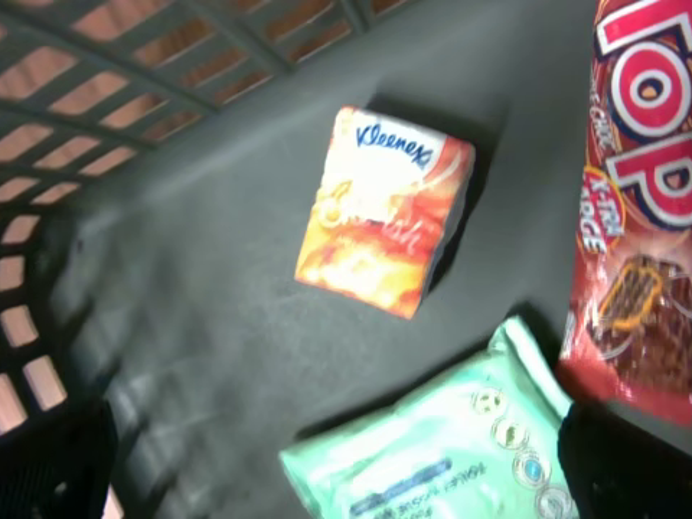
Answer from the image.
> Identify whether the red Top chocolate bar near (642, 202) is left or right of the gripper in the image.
Right
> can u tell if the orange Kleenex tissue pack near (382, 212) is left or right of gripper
Right
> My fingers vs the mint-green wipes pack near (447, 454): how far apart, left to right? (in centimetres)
Right 4.6 centimetres
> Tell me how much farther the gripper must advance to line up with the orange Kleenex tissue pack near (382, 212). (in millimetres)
Approximately 93 millimetres
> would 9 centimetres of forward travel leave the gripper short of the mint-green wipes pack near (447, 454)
No
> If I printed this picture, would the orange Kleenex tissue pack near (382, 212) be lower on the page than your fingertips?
No
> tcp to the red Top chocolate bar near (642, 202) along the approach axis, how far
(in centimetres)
Approximately 9.1 centimetres
